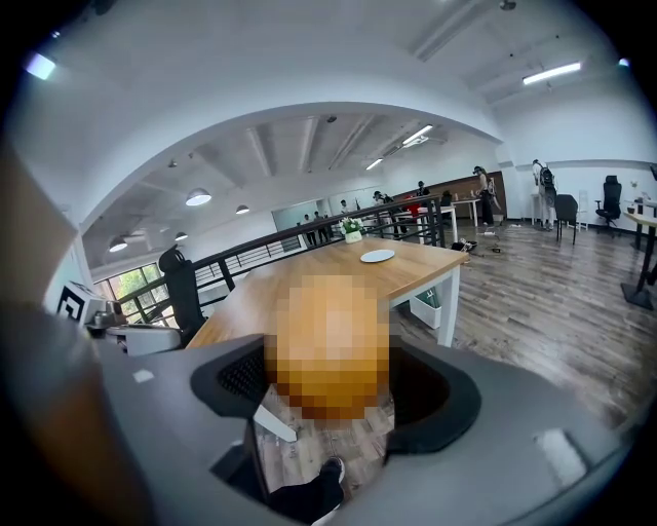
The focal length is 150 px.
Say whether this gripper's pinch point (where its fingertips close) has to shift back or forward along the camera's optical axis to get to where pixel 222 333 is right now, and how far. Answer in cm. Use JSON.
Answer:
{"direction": "forward", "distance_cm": 28.1}

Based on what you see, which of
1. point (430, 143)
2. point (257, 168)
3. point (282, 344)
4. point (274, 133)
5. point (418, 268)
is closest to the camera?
point (282, 344)

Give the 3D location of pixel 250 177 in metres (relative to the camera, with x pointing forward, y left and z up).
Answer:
(5.355, 3.146, 3.286)

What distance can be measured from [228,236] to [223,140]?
3.819m

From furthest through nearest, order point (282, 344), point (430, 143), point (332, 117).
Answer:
point (430, 143), point (332, 117), point (282, 344)

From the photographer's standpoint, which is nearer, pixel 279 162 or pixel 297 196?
pixel 279 162

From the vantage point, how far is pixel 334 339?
6.4 cm

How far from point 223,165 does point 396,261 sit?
568.9 cm

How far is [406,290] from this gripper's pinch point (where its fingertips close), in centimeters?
39.1

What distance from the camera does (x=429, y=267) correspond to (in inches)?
18.16

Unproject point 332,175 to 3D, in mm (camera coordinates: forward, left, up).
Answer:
(6328, -88, 3727)

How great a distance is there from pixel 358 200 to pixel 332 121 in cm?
419.4

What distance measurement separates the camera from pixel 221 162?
3.649 m

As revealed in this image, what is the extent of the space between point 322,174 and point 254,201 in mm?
3152

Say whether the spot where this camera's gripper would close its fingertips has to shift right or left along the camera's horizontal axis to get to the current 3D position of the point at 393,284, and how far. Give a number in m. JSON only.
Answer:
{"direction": "right", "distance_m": 0.196}

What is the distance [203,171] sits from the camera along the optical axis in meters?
3.530

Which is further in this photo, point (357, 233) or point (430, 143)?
point (430, 143)

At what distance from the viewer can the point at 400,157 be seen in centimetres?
507.9

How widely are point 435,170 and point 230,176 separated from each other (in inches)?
278.84

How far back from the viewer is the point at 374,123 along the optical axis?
3533 millimetres

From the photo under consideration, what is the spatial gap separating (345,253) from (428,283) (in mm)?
529

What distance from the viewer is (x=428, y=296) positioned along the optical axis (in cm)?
105.7

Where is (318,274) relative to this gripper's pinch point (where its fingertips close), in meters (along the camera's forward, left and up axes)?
(0.569, 0.043, -0.013)

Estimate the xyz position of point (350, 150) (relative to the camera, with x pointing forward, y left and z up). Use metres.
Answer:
(5.150, -0.777, 4.148)

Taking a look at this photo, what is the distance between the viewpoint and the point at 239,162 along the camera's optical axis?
163.05 inches

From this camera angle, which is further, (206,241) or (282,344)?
(206,241)

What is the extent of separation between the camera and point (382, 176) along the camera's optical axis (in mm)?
6162
